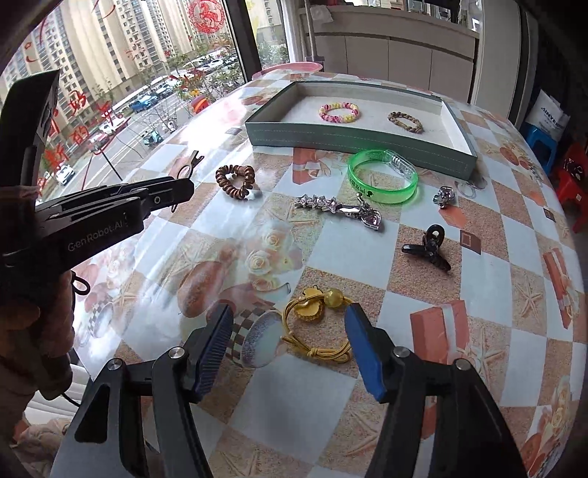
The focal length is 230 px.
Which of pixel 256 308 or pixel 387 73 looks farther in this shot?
pixel 387 73

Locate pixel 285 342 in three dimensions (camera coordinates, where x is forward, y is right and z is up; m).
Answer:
(0.144, -0.002, -0.062)

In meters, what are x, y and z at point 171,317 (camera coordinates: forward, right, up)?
(0.165, -0.097, -0.055)

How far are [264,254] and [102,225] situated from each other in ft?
0.41

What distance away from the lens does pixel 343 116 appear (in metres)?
0.28

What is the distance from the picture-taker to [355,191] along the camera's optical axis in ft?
0.69

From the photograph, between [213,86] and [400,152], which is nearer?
[400,152]

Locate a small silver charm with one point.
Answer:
(444, 196)

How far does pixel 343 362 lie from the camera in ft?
0.43

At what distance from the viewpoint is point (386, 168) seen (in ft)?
0.73

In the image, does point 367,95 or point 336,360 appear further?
point 367,95

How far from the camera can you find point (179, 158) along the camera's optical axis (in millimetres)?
294

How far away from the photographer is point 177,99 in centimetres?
79.5

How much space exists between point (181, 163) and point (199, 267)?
189 millimetres

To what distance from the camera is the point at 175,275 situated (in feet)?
0.61

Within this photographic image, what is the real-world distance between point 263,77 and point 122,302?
24.26 inches

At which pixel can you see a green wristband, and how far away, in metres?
(382, 177), 0.216 metres

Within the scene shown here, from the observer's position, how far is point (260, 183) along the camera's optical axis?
0.771 feet

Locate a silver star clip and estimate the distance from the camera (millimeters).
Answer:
[340,207], 191 millimeters

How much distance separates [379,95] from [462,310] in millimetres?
381
